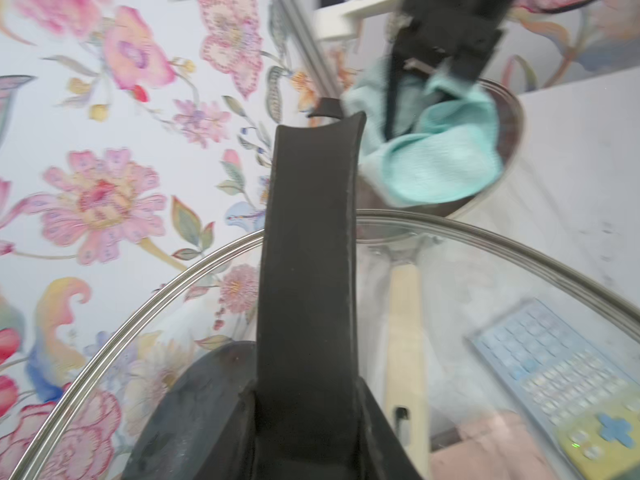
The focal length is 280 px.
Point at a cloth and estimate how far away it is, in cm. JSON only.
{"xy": [434, 165], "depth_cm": 20.4}
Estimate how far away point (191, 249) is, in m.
0.46
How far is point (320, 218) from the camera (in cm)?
8.6
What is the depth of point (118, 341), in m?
0.17
